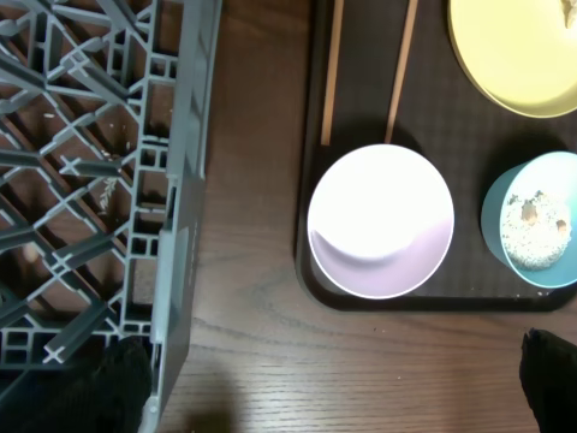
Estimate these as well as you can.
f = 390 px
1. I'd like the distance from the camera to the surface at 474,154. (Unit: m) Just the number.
0.350
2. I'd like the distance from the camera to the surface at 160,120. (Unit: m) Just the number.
0.309
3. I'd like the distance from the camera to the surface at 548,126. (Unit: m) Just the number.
0.357
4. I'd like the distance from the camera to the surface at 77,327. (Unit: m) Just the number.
0.256
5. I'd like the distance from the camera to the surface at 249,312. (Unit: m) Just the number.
0.339
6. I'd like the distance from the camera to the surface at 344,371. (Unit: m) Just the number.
0.355
